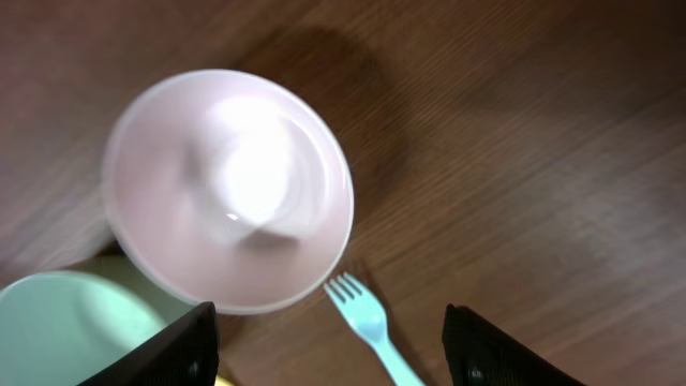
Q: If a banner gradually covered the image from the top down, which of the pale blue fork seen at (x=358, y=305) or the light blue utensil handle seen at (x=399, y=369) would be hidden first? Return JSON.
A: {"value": "the pale blue fork"}
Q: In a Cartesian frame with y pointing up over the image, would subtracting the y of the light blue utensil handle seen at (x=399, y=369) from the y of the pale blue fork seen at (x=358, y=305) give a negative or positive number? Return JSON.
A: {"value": "positive"}
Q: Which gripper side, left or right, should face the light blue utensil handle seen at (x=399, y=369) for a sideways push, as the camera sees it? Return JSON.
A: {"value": "right"}
